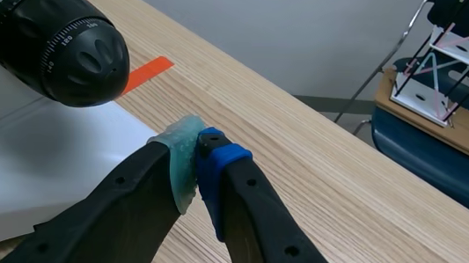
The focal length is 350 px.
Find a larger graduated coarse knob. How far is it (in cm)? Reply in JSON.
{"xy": [34, 23], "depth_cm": 16.1}
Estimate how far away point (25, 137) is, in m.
0.212
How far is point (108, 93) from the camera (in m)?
0.176
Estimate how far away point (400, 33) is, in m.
1.140
